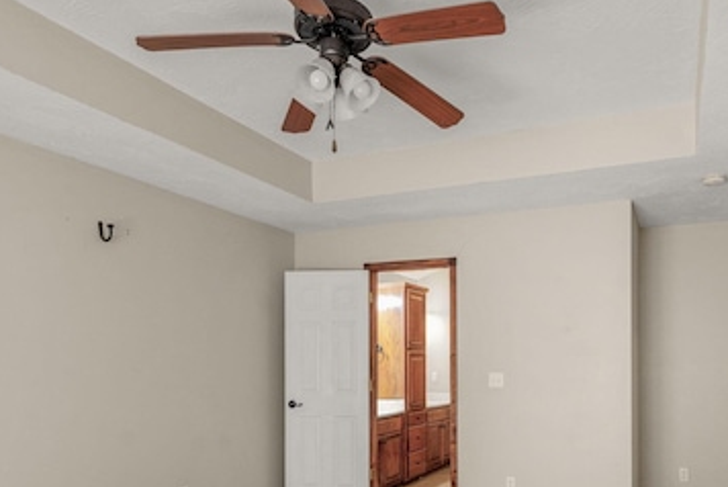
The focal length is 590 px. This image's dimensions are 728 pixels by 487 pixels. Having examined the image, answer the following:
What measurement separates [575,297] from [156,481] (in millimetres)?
3079

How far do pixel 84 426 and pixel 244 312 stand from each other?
147 centimetres

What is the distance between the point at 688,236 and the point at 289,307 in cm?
336

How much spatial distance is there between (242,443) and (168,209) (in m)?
1.84

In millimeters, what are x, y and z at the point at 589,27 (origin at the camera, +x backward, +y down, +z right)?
(-2414, -886, 938)

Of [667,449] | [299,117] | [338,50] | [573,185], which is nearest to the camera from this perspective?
[338,50]

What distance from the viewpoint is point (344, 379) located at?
16.0 ft

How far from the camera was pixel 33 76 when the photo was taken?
108 inches

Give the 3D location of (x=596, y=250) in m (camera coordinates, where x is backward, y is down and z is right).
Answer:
(-3.99, 0.05, 1.65)

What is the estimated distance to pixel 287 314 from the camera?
510 cm

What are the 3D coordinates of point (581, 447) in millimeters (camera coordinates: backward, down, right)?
(-3866, 1433, 1532)

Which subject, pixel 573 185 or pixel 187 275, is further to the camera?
pixel 187 275

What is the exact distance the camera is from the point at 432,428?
249 inches

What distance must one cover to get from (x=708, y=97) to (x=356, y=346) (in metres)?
3.28

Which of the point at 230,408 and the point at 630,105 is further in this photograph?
the point at 230,408

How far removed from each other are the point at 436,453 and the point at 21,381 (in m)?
4.21

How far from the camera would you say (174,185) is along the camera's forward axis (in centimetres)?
417

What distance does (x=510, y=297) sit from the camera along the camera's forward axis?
14.2ft

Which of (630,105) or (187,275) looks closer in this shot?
(630,105)

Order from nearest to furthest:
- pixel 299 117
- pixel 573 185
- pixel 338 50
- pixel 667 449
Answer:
pixel 338 50 < pixel 299 117 < pixel 573 185 < pixel 667 449

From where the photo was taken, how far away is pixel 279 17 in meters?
2.58

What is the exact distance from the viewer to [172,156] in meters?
3.57

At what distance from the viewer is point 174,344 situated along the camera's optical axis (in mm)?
4281
